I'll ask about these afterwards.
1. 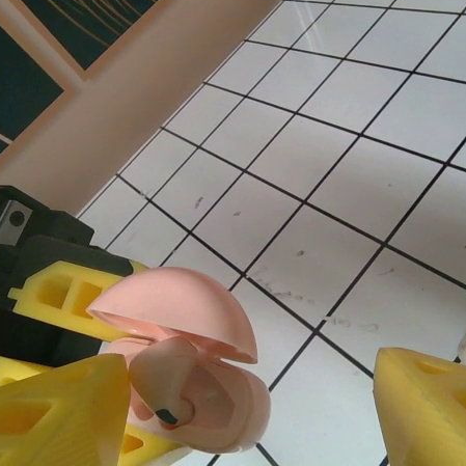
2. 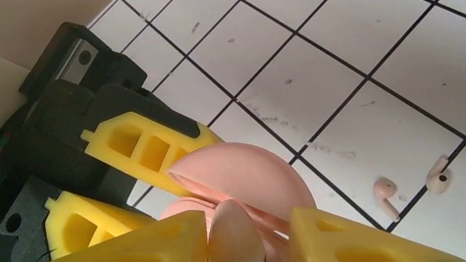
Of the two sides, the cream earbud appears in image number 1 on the left.
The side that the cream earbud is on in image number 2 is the right.
